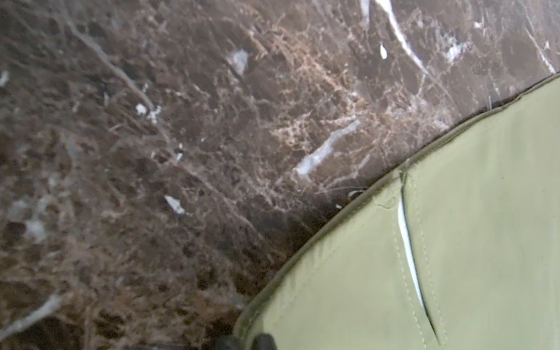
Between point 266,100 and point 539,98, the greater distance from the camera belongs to point 539,98.
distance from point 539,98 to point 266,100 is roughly 26.0 centimetres
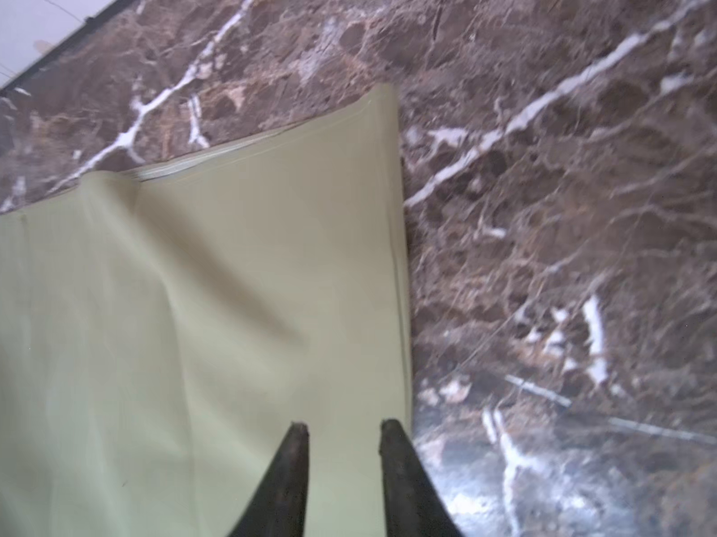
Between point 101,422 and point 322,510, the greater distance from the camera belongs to point 101,422.
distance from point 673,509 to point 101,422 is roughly 36.9 centimetres
